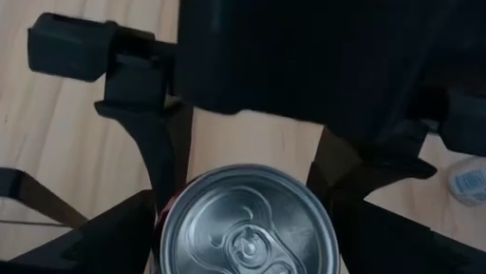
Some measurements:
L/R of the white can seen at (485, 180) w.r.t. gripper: right
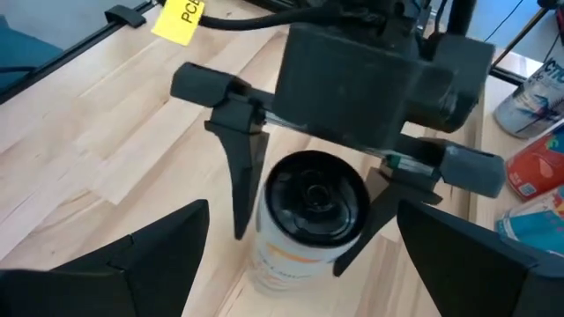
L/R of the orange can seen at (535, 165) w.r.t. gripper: right
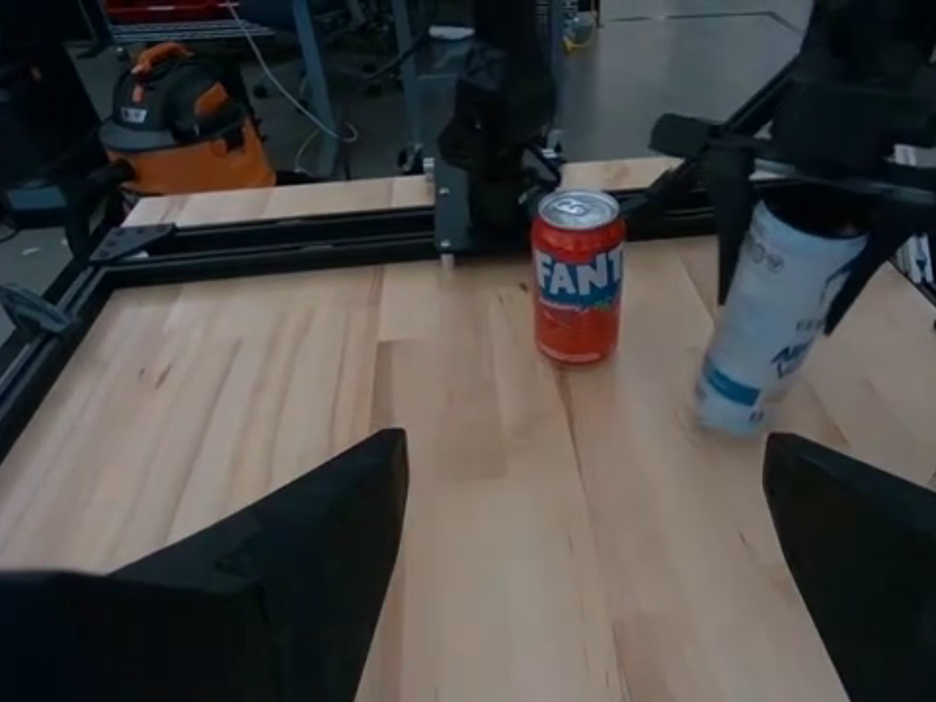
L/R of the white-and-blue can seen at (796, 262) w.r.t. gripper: right
